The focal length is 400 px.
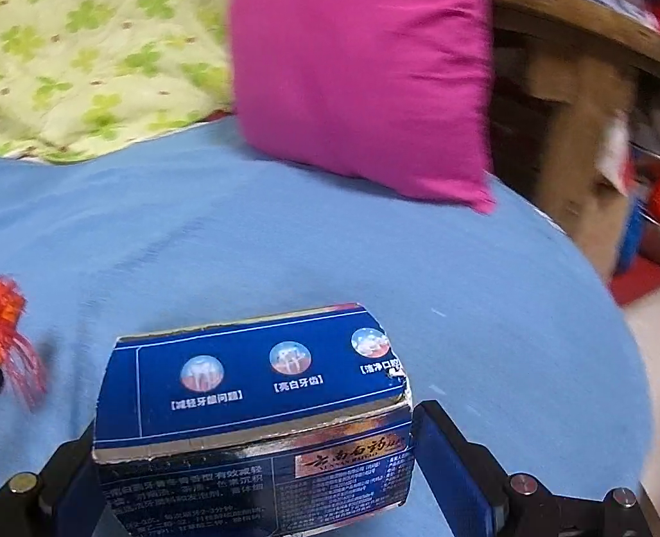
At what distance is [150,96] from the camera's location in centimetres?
78.9

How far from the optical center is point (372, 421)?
9.5 cm

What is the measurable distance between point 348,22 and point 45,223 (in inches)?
19.04

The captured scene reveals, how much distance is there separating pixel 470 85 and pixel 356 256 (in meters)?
0.189

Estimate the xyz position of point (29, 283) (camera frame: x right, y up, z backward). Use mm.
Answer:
(-332, -12, -348)

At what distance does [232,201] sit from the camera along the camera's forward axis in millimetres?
424

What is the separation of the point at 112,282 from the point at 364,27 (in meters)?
0.326

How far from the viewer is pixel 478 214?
38.4 cm

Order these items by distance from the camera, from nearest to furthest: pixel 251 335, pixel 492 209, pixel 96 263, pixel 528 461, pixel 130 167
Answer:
pixel 251 335 → pixel 528 461 → pixel 96 263 → pixel 492 209 → pixel 130 167

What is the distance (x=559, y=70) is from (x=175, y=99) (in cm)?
77.9

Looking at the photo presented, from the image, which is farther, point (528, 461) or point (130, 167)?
point (130, 167)

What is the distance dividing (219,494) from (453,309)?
23.6cm

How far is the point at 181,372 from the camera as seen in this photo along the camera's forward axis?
94 mm

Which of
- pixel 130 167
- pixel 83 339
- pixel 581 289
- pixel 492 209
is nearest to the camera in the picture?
pixel 83 339

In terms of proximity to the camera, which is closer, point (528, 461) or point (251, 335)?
point (251, 335)

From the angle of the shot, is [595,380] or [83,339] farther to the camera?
[83,339]

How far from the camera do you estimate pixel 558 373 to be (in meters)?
0.246

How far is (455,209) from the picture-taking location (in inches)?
15.38

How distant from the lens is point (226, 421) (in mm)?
87

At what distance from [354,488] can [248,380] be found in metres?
0.048

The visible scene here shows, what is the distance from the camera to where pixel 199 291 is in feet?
1.034

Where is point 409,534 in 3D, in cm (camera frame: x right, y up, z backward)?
(4.9, -14.2, -17.7)

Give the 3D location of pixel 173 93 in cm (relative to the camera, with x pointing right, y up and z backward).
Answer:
(-34.9, 41.6, -80.7)
